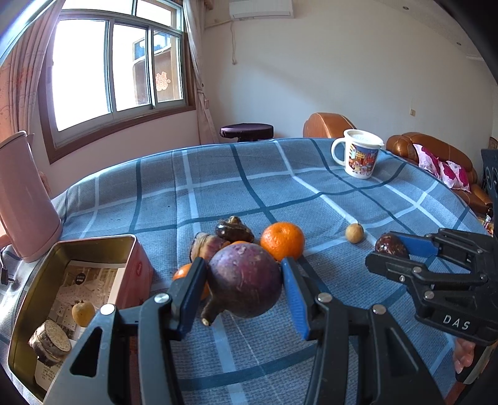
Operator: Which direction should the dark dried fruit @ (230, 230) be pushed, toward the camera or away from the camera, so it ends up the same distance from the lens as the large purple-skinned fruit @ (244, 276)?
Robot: Toward the camera
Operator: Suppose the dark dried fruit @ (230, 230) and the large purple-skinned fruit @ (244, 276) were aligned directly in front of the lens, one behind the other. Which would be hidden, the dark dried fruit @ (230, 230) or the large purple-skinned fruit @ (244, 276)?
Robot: The dark dried fruit
